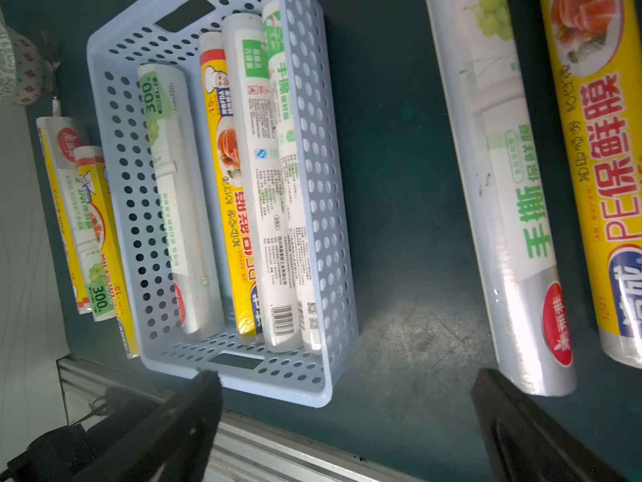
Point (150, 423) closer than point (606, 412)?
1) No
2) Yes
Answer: 2) Yes
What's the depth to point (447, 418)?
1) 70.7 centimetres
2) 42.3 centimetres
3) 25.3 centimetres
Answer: 3) 25.3 centimetres
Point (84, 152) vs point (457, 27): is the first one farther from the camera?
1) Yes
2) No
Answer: 1) Yes
